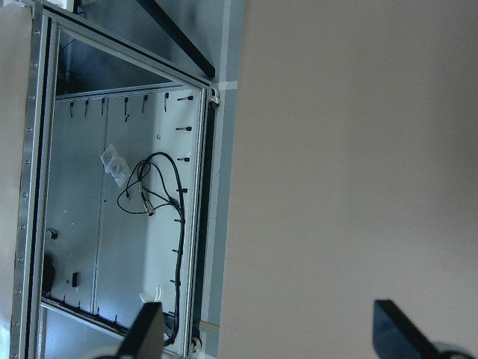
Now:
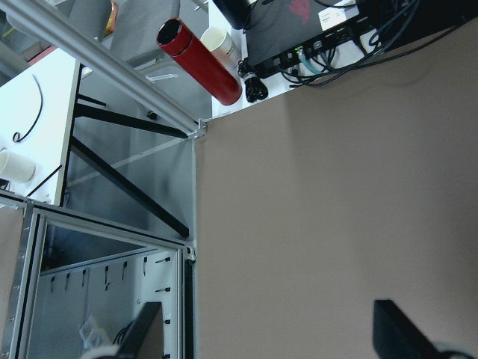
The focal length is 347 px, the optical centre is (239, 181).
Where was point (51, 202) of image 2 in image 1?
[64, 5]
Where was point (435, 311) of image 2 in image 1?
out of view
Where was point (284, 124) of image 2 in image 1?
out of view
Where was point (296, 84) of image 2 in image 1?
out of view
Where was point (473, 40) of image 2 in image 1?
out of view
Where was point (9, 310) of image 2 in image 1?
[25, 120]
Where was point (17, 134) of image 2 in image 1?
out of view
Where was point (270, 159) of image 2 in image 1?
out of view
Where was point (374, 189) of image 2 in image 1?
out of view
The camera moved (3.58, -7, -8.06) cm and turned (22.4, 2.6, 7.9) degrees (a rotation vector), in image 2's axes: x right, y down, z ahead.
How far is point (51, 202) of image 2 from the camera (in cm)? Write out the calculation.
Match in image 1: (64, 5)
Lens distortion: small
Corrected for the turn = (64, 5) rotated by (-22.4, -2.6, -7.9) degrees = (50, 175)
Parallax in y = 175 − 202 = -27 px
Pixels from centre = 175 − 181 = -6 px
Depth = (focal length × move down − pixels from centre × move ahead) / parallax = (347 × (-7) − (-6) × (-8.06)) / (-27) = (-2429 − 48.36) / (-27) = -2477.36 / (-27) = 91.8 cm
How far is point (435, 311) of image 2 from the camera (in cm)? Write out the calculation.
Match in image 1: out of view, so can't triangulate
Depth ≈ 44.0 cm
